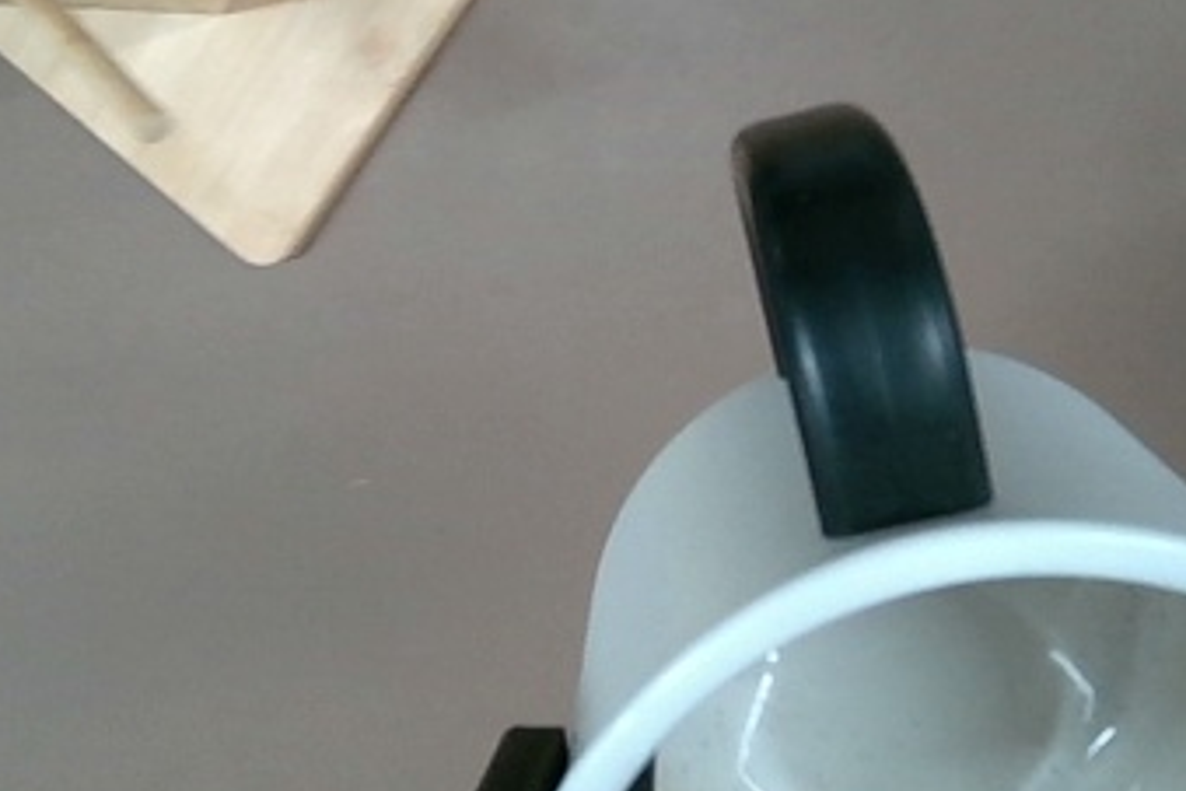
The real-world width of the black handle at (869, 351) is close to 1.6 centimetres.
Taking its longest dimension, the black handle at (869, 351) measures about 3.9 centimetres.
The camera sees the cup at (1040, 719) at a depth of 19.7 centimetres.
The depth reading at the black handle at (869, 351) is 11.6 centimetres.
